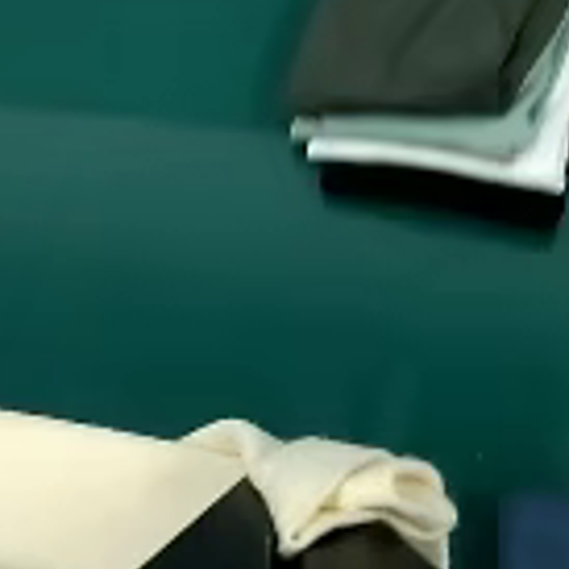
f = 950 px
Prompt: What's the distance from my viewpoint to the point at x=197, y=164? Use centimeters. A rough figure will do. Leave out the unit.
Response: 72

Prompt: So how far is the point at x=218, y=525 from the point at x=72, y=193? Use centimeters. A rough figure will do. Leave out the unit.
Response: 61

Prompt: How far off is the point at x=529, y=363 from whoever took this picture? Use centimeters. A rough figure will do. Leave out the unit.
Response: 61

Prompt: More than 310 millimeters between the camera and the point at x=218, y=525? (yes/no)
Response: no

